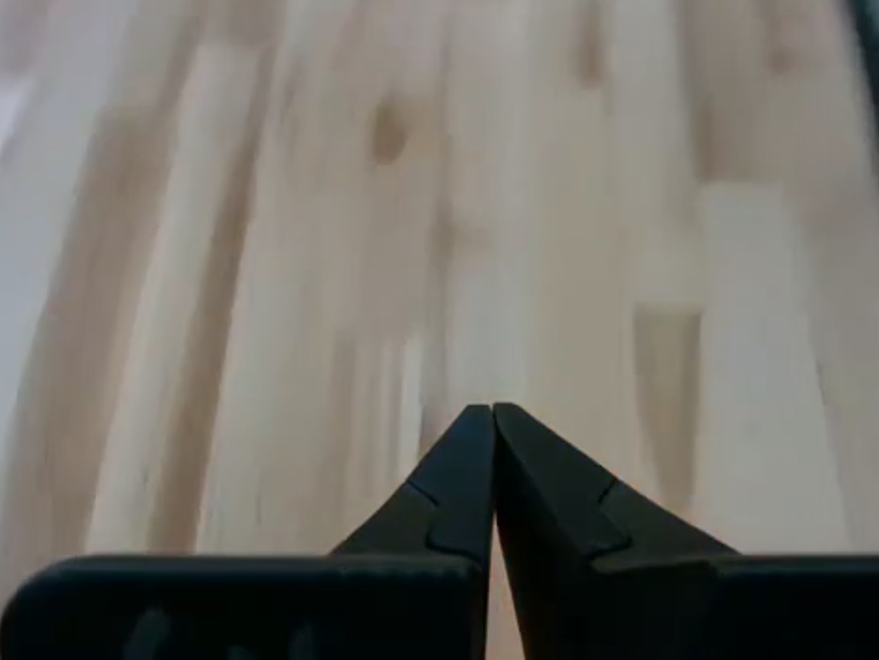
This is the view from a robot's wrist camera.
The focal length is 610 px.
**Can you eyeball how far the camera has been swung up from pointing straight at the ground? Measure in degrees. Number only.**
19

